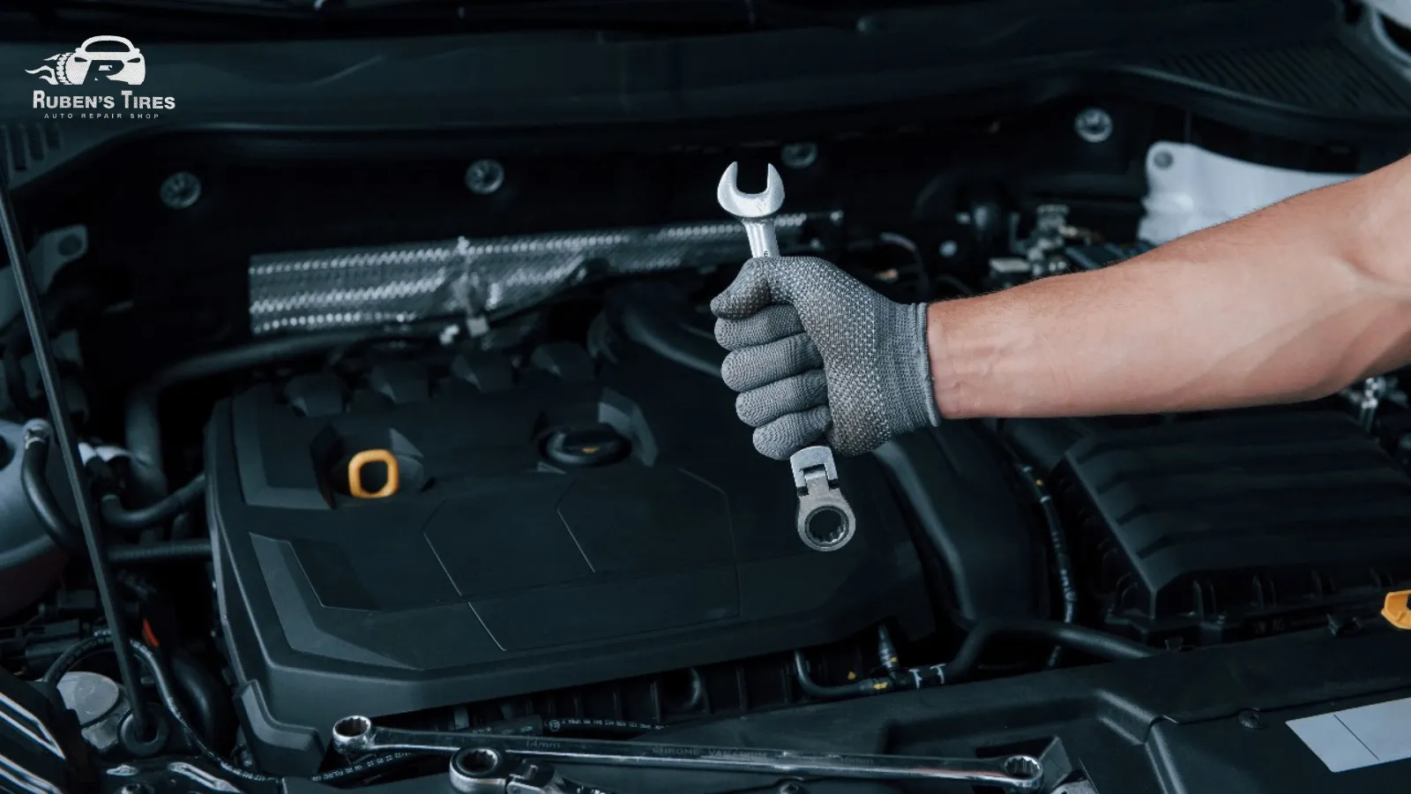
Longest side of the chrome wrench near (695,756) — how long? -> ~39 cm.
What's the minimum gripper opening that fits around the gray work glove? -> ~11 cm.
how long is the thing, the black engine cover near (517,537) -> ~43 cm.
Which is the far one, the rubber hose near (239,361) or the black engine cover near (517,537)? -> The rubber hose.
